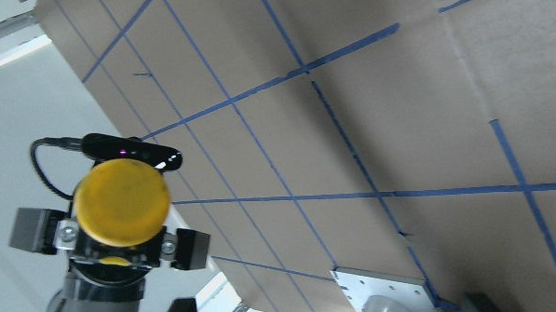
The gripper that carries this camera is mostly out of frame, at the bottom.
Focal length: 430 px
gripper tip distance to the cap near (121, 197)	0.157 metres.
